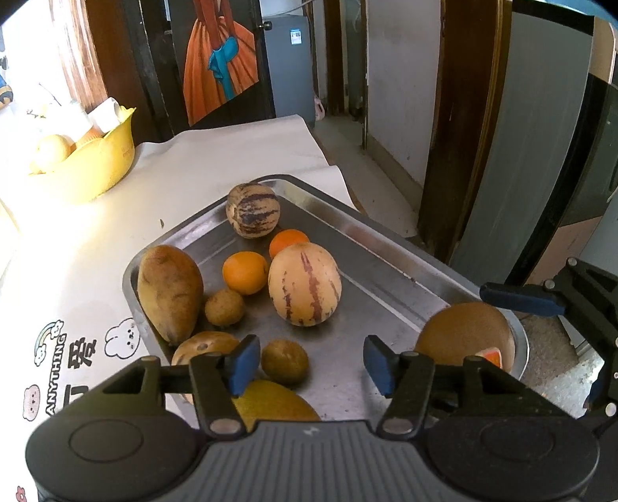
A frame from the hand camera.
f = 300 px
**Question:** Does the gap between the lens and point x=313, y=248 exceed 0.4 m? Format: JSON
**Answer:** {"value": false}

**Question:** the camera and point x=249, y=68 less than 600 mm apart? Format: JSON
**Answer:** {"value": false}

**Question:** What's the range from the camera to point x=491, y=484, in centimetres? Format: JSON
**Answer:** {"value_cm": 3.3}

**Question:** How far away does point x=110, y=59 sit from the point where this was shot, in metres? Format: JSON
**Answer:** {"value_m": 0.386}

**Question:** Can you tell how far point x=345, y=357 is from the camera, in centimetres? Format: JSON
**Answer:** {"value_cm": 18.0}

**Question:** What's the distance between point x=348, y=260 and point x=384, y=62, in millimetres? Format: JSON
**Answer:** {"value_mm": 1357}

